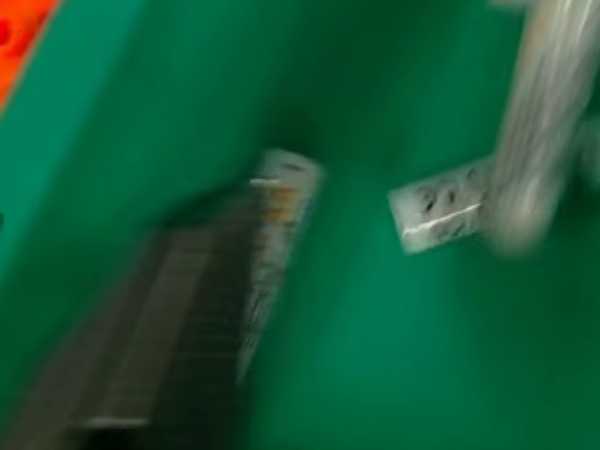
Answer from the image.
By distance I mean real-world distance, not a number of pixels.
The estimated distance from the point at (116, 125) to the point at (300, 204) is 77mm.
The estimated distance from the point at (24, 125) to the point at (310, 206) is 93mm.
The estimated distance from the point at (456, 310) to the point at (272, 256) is 46mm.
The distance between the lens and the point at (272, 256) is 182mm.
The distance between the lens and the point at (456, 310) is 183mm.
